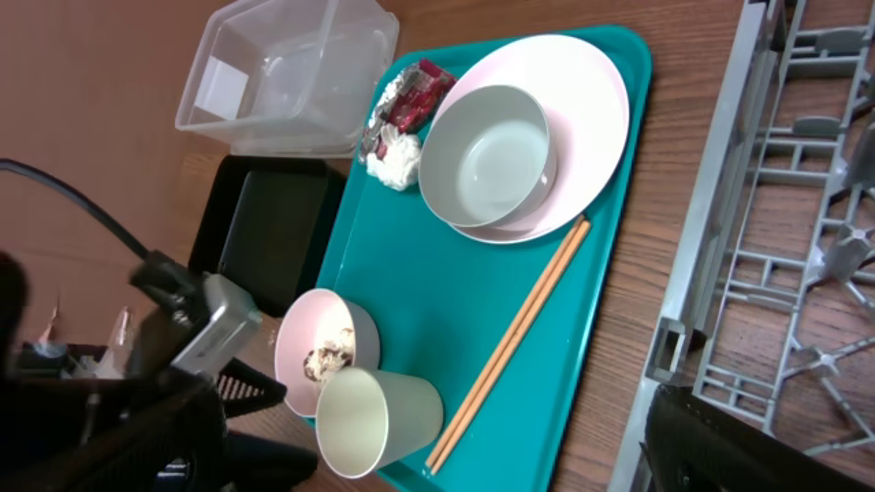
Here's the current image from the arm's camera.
How wide should I open the fingers to get around the small white cup at (369, 421)?
Answer:
9.9 cm
How do the small white cup at (369, 421) and the teal plastic tray compare, which is closer to the camera?
Answer:
the small white cup
